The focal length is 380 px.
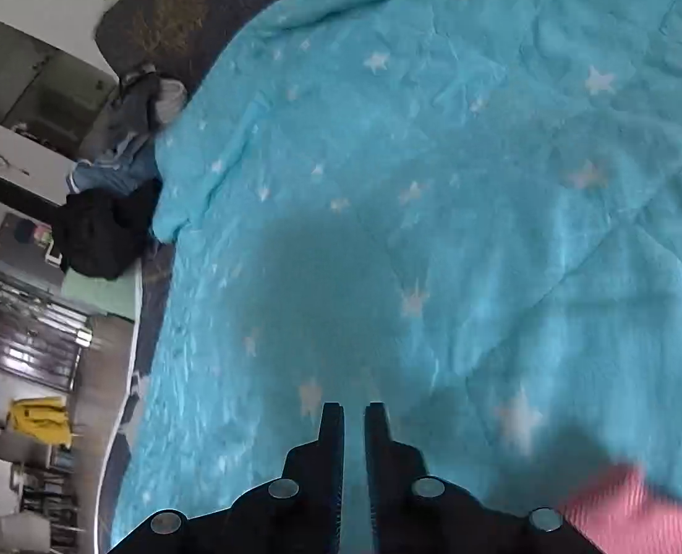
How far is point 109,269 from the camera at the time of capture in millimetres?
747

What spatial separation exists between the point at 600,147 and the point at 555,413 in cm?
13.3

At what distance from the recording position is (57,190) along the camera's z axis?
2259mm

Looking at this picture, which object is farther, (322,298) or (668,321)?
(322,298)

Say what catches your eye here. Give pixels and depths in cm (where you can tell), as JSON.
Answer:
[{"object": "quilt", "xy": [537, 179], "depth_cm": 16.2}, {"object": "floor", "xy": [99, 387]}]

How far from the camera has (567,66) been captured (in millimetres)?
203

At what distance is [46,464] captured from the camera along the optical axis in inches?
108.09

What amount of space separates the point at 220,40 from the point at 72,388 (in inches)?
168.97

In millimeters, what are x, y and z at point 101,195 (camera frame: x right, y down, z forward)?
(-532, -195, 716)

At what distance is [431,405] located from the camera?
0.437ft

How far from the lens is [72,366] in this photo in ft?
11.37

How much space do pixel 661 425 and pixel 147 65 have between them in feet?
3.13

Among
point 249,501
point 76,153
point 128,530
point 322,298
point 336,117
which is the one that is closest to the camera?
point 249,501

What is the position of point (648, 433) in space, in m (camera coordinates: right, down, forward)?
(0.084, 0.040, 0.072)

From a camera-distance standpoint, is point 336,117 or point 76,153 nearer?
point 336,117

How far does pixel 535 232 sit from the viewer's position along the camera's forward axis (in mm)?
140

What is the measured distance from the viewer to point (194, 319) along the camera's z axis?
0.46 meters

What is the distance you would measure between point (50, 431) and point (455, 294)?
160.13 inches
